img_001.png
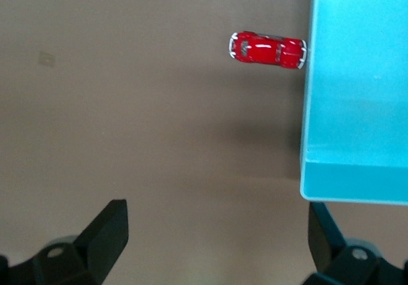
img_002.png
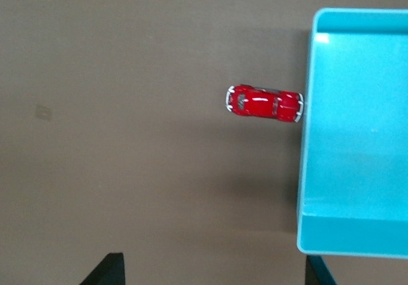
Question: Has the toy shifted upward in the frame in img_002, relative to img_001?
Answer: No

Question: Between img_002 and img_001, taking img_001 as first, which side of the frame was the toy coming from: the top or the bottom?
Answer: The top

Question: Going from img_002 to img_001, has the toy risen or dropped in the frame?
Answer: Risen

